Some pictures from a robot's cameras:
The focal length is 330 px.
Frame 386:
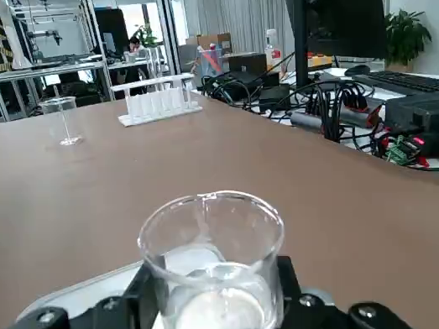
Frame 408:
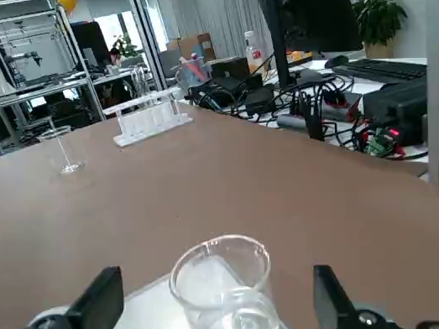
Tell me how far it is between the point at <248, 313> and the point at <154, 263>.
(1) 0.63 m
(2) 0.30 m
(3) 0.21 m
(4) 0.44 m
3
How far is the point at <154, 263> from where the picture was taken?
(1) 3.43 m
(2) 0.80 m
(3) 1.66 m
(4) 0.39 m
4
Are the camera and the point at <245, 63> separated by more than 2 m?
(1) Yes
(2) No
2
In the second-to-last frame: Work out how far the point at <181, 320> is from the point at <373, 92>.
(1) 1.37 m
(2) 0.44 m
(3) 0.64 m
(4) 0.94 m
4
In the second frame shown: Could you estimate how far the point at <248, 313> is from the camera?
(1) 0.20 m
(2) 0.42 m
1
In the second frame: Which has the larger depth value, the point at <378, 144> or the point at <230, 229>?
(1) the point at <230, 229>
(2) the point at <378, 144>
2
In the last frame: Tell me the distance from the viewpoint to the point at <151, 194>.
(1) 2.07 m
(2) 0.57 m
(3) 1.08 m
2
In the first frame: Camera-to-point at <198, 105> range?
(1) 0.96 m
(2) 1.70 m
1
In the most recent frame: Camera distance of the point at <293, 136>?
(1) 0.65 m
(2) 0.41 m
1
